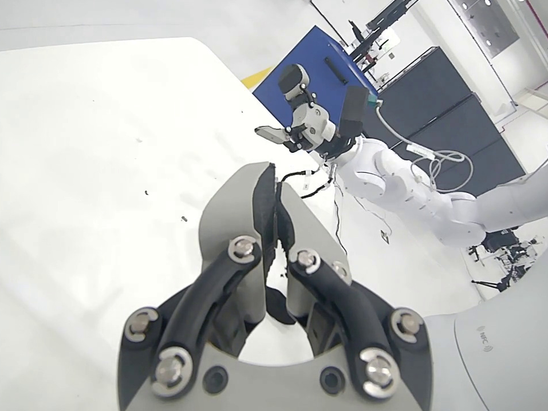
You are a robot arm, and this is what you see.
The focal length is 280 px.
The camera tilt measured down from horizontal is 32°.
